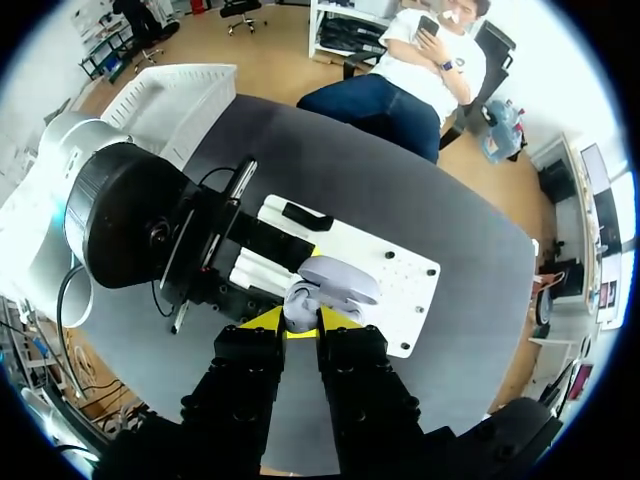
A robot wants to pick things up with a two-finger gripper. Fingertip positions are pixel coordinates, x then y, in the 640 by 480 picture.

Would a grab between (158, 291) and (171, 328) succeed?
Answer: No

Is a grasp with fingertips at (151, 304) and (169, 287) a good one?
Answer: Yes

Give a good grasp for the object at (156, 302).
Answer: [[157, 276], [168, 323]]

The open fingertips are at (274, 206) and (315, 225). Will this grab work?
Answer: No

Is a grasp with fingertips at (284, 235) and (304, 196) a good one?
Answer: Yes

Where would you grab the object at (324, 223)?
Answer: [[300, 234], [312, 207]]

